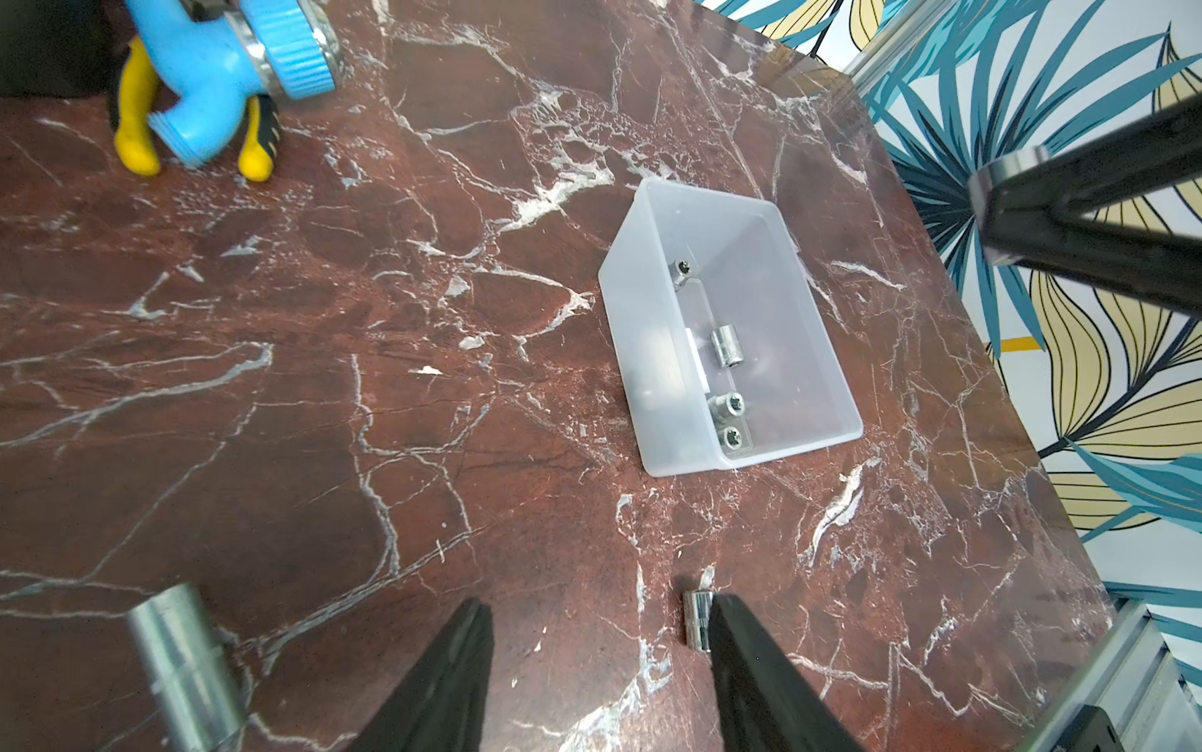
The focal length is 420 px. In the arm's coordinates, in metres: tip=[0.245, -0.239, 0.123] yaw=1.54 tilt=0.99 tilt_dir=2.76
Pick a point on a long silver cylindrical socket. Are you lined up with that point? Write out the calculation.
Long silver cylindrical socket: pixel (194, 687)
Going straight down, the gripper lands at: (479, 598)
Error right in the image ≈ -0.088 m
Error up in the image ≈ -0.022 m
Image right, in the arm's axes = (cos(yaw), sin(yaw)) = (cos(1.54), sin(1.54)) = (0.031, 1.000)
Image up, in the arm's axes = (-sin(yaw), cos(yaw)) = (-1.000, 0.031)
Move = error right * image right + error up * image up = -0.088 * (0.031, 1.000) + (-0.022) * (-1.000, 0.031) = (0.019, -0.089) m
New position = tip + move = (0.245, -0.239) + (0.019, -0.089) = (0.264, -0.328) m
Length of the move = sqrt(0.019^2 + (-0.089)^2) = 0.091 m
Lined up (within 0.02 m)? 0.091 >= 0.02, so no
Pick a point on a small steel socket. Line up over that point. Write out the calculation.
Small steel socket: pixel (728, 348)
Going straight down, the gripper lands at: (479, 598)
Error right in the image ≈ 0.148 m
Error up in the image ≈ 0.141 m
Image right, in the arm's axes = (cos(yaw), sin(yaw)) = (cos(1.54), sin(1.54)) = (0.031, 1.000)
Image up, in the arm's axes = (-sin(yaw), cos(yaw)) = (-1.000, 0.031)
Move = error right * image right + error up * image up = 0.148 * (0.031, 1.000) + 0.141 * (-1.000, 0.031) = (-0.136, 0.152) m
New position = tip + move = (0.245, -0.239) + (-0.136, 0.152) = (0.109, -0.087) m
Length of the move = sqrt((-0.136)^2 + 0.152^2) = 0.204 m
Lined up before the move (within 0.02 m)? 0.204 >= 0.02, so no
